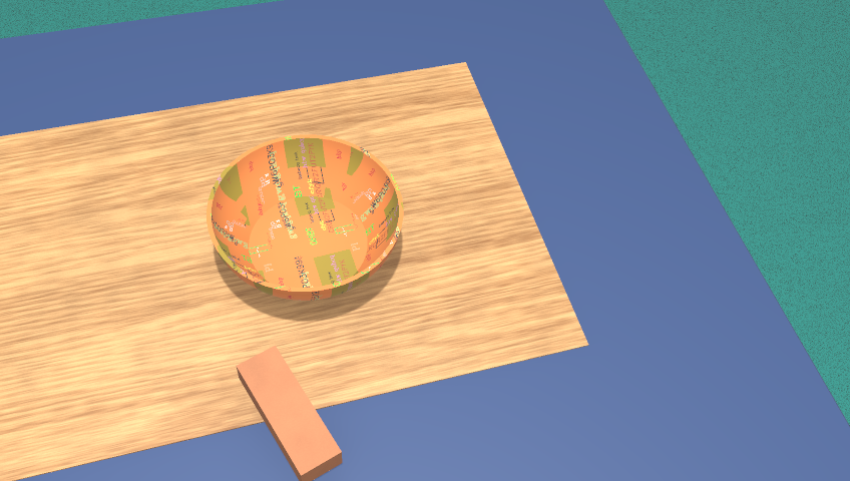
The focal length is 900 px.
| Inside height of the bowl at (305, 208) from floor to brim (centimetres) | 4.3 cm |
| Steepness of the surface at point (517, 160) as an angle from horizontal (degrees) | 0 degrees |
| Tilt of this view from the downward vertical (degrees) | 35 degrees |
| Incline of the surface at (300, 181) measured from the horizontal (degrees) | 53 degrees |
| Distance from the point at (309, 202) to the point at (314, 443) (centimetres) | 20.1 cm |
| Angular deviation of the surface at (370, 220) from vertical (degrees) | 39 degrees |
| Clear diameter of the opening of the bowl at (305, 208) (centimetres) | 13.2 cm |
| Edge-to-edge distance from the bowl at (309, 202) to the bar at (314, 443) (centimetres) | 3.3 cm |
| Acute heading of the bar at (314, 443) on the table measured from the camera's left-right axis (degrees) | 57 degrees |
